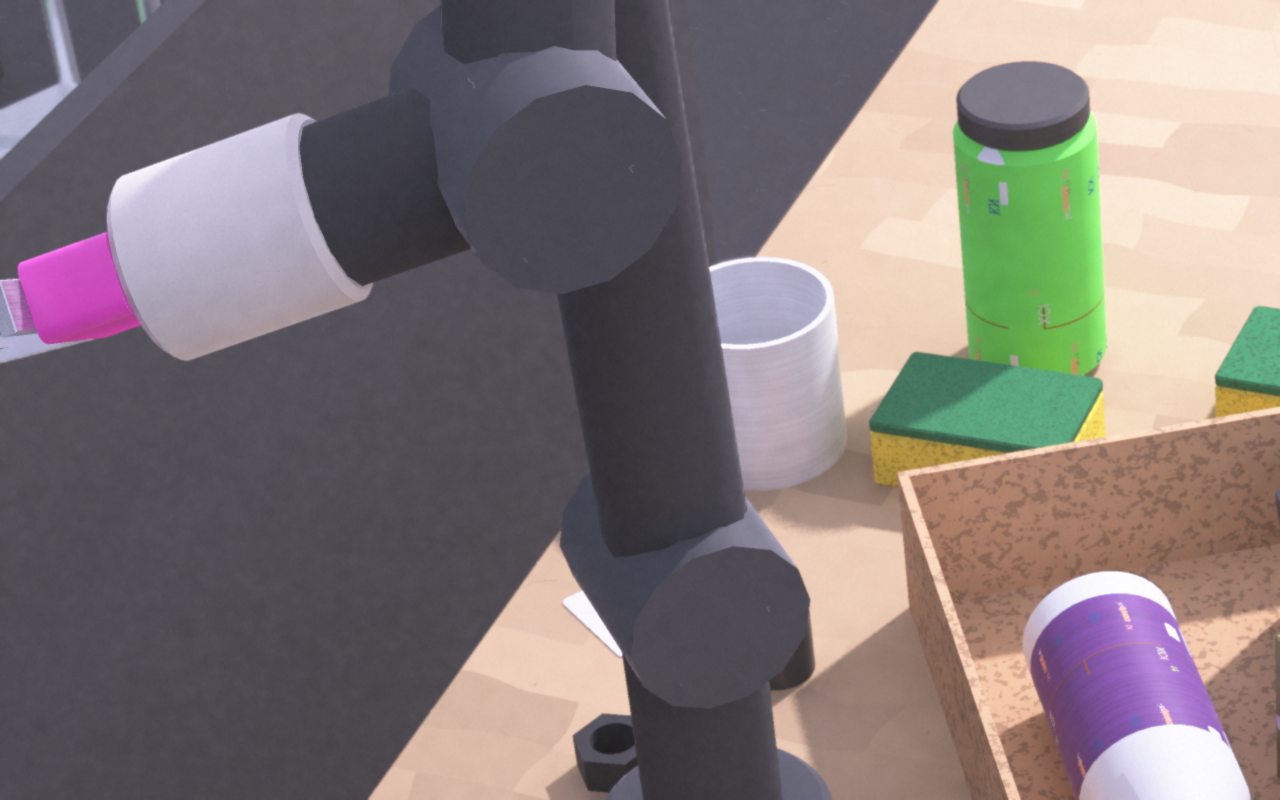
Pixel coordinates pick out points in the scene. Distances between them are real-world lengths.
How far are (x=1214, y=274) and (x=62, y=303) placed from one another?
801 millimetres

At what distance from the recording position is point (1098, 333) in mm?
1766

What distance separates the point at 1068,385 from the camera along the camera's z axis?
1.708 metres

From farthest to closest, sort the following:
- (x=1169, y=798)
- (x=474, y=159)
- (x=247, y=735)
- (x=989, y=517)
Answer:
(x=247, y=735) > (x=989, y=517) > (x=1169, y=798) > (x=474, y=159)

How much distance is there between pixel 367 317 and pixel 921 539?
0.492 metres

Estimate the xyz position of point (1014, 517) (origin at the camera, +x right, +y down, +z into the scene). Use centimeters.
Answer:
(16.6, 5.2, 161.8)

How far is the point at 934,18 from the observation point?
208.8cm

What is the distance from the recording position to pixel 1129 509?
162.5cm

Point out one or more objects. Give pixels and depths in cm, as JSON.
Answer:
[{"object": "sponge", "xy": [977, 413], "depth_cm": 169.8}, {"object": "nut", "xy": [603, 751], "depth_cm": 157.9}]

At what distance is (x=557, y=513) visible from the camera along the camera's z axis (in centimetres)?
222.6

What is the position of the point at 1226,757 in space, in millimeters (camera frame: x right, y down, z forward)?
(233, 142, 1449)

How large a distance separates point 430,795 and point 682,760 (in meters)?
0.172

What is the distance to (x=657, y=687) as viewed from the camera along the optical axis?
139.4 cm

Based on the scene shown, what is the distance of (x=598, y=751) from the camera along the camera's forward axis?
1.577 meters

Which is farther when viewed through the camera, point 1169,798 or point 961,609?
point 961,609

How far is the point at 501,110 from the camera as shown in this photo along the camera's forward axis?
3.740 ft

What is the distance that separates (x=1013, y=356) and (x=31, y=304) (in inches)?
26.61

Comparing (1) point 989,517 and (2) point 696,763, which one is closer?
(2) point 696,763
